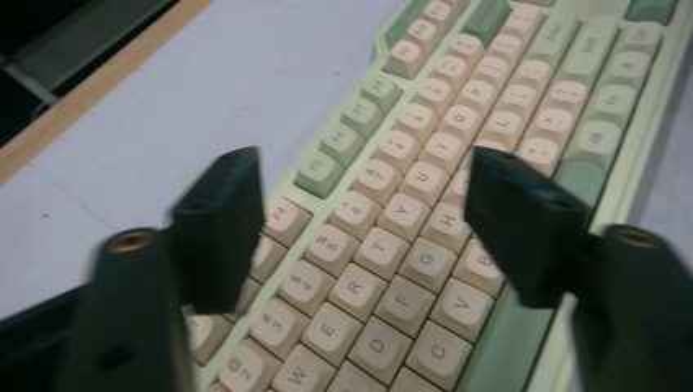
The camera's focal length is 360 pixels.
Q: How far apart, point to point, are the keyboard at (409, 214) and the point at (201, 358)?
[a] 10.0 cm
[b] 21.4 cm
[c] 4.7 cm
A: [a] 10.0 cm
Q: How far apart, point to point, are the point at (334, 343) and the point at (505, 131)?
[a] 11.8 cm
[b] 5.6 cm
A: [a] 11.8 cm
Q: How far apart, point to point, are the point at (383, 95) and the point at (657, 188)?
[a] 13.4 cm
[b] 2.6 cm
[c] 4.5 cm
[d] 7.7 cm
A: [a] 13.4 cm
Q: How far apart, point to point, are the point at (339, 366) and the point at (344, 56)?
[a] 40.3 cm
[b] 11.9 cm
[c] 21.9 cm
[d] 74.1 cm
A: [c] 21.9 cm
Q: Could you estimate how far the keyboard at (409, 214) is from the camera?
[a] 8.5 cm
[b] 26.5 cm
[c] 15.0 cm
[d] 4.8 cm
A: [c] 15.0 cm
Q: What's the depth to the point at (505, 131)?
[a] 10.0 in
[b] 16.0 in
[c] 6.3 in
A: [c] 6.3 in
